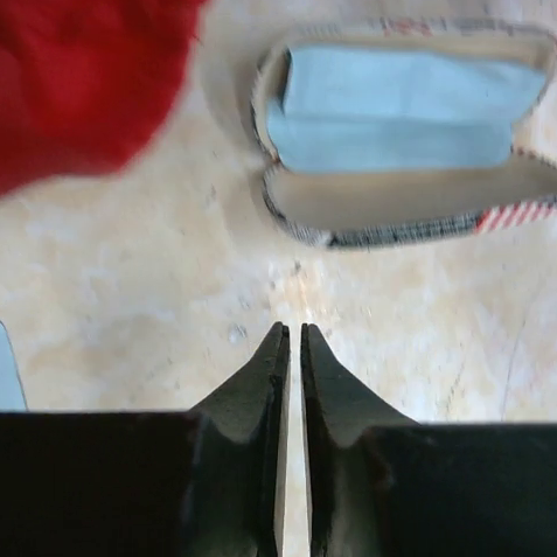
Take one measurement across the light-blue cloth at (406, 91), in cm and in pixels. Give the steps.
True span ≈ 5.4 cm
Endpoints: (401, 169), (409, 50)
Apparent span = sqrt((409 - 401)^2 + (169 - 50)^2) = 119 px
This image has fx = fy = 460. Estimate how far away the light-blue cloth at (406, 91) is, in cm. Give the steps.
Depth = focal length * true span / apparent span = 460 * 5.4 / 119 = 20.9 cm
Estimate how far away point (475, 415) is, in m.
0.264
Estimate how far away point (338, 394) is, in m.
0.089
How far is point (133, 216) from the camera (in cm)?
20.2
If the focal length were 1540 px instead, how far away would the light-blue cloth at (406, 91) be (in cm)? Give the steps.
Depth = focal length * true span / apparent span = 1540 * 5.4 / 119 = 69.9 cm
